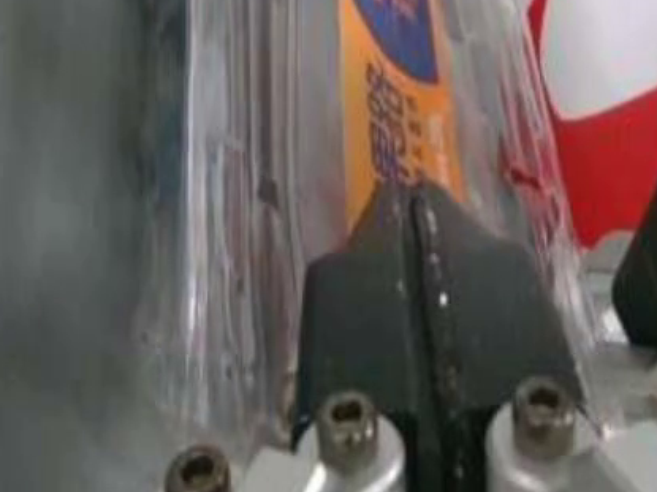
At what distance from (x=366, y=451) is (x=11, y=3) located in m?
0.079

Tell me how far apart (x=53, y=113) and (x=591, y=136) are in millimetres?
212

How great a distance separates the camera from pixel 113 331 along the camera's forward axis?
0.120 m

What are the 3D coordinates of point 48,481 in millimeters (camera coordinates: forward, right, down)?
(104, -37, 23)

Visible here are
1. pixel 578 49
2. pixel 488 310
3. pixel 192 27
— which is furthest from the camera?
pixel 578 49

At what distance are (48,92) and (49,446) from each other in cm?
4.3

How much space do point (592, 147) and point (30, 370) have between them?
22.4 centimetres

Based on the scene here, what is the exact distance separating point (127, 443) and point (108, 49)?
53mm

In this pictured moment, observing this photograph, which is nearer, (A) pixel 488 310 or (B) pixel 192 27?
(A) pixel 488 310

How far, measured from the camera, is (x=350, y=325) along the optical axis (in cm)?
10.6

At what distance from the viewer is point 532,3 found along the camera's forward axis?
30.0 centimetres

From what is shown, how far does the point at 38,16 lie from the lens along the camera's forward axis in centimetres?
12.5

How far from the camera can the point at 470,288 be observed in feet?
0.361

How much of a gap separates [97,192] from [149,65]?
1.09 inches

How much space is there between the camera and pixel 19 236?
0.111m

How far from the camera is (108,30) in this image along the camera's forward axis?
0.138 m

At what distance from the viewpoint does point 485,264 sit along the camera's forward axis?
11.5 centimetres

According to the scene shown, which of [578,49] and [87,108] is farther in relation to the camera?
[578,49]

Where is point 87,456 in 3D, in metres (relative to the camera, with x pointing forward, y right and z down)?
(0.111, -0.034, 0.022)

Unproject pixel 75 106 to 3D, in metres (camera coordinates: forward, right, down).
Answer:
(0.126, -0.042, -0.017)

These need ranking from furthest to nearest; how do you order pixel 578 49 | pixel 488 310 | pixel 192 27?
1. pixel 578 49
2. pixel 192 27
3. pixel 488 310

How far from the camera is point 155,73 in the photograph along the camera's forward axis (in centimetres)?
14.4
